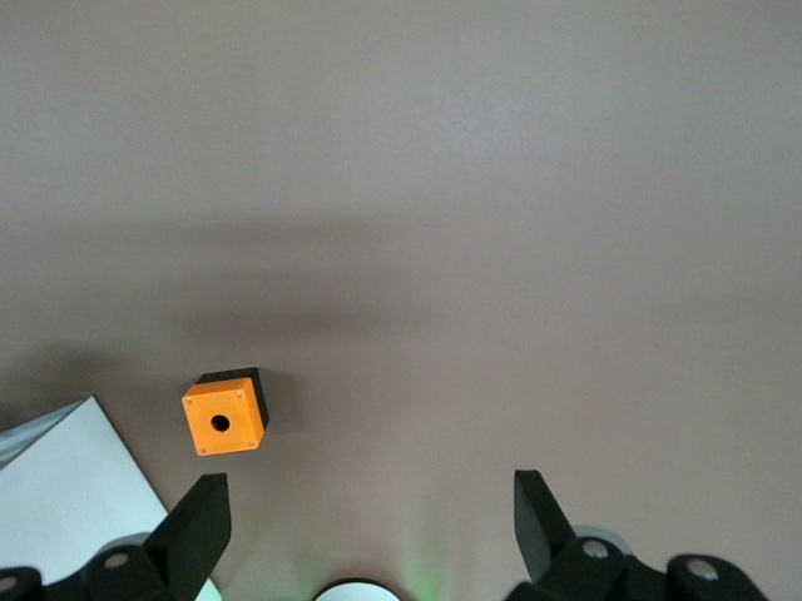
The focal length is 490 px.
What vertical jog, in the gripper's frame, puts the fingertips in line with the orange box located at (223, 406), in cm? down 10.2 cm
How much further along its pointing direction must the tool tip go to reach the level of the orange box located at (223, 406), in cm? 37.8 cm
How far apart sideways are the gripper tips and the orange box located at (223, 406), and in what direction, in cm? left 19.1 cm
